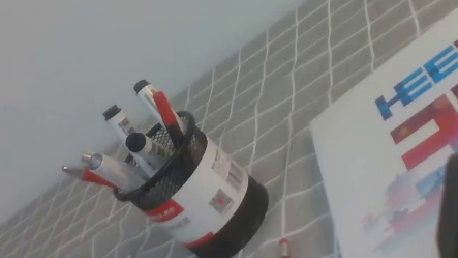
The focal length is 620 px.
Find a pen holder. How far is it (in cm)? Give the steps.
Position in the image: (210, 205)
Edges: (166, 229), (223, 152)
Size in pixels = √((223 - 166)² + (229 - 152)²) = 96 px
Physical size ≈ 7.8 cm
Depth = focal length × physical size / size in pixels = 620 × 7.8 / 96 = 50.4 cm
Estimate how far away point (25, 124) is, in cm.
95.4
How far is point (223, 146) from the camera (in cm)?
67.2
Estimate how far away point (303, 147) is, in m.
0.546
